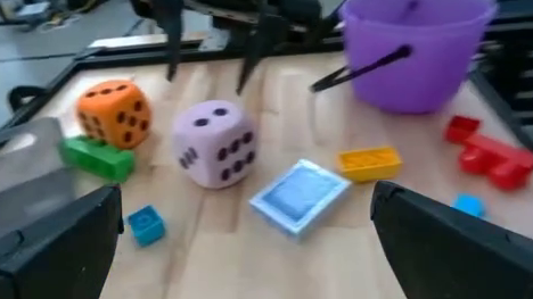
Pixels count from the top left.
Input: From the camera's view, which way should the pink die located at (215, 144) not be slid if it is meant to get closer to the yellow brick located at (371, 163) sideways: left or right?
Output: left
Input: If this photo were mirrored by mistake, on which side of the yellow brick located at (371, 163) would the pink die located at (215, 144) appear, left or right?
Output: right
